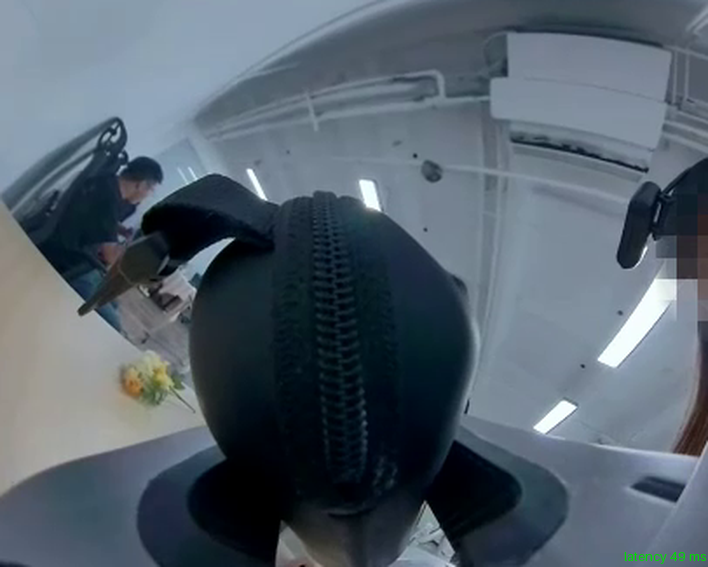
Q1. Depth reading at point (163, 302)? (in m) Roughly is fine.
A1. 3.8

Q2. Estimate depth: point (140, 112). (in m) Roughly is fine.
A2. 1.1

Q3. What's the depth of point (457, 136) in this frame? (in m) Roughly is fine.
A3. 2.2

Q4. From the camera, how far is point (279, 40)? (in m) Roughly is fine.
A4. 1.0

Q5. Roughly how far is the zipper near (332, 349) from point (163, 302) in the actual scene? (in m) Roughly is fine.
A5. 4.9

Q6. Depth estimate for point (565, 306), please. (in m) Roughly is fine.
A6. 2.3

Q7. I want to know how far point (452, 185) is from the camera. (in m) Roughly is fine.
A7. 2.6

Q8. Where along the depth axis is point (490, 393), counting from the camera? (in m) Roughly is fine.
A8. 4.1

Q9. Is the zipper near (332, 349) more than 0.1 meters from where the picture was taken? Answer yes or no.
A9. No

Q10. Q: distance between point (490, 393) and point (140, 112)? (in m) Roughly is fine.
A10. 5.5

